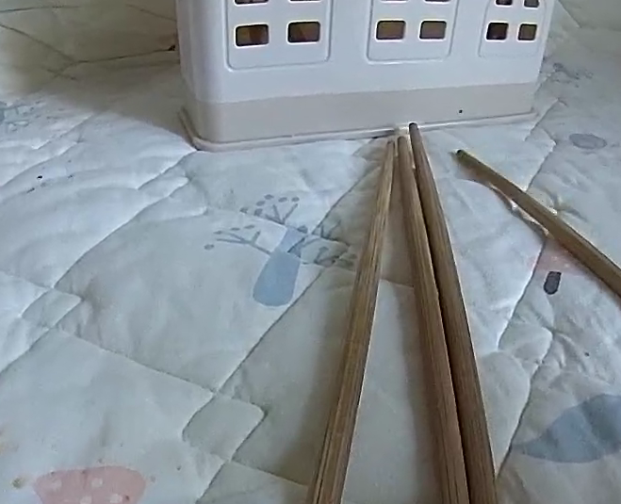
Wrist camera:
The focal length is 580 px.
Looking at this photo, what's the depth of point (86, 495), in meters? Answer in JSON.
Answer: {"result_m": 0.121}
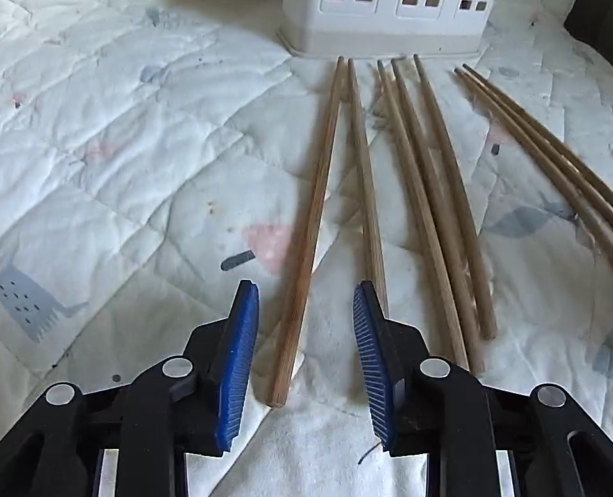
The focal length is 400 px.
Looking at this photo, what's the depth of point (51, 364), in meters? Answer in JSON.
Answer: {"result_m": 0.123}
